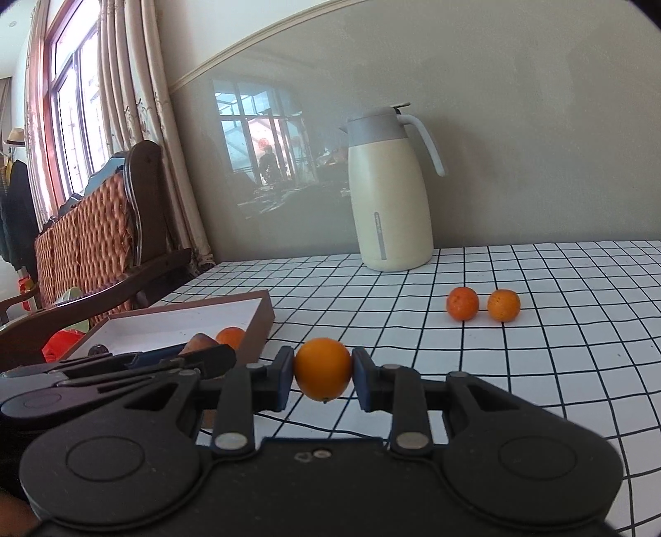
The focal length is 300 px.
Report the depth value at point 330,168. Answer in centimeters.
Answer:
62.1 centimeters
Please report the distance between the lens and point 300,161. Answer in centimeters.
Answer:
64.2 centimeters
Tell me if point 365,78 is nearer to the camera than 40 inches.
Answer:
yes
